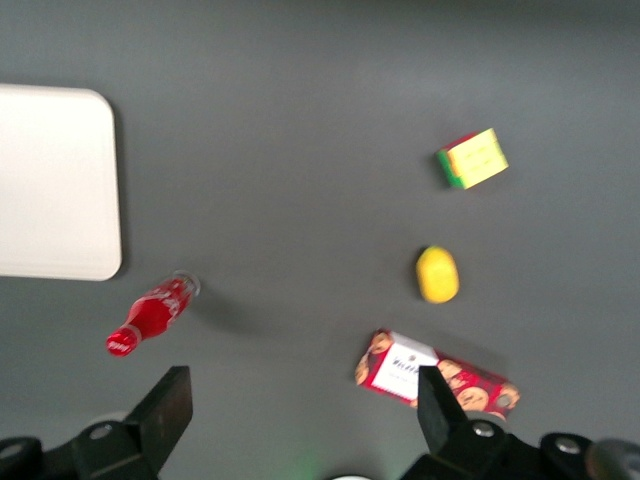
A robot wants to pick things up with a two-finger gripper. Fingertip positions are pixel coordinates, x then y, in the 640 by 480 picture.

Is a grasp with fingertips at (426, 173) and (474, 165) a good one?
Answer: No

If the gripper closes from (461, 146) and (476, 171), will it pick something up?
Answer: No

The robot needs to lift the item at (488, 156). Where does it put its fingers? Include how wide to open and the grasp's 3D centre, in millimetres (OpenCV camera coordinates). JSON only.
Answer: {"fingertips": [[454, 134], [483, 183]], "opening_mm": 81, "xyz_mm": [200, -113, 533]}

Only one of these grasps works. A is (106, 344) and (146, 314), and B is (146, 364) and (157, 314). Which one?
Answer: A

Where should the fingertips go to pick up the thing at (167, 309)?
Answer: [[130, 305], [143, 360]]

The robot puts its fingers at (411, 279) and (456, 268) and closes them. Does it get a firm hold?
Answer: Yes

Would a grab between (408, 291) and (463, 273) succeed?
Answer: Yes

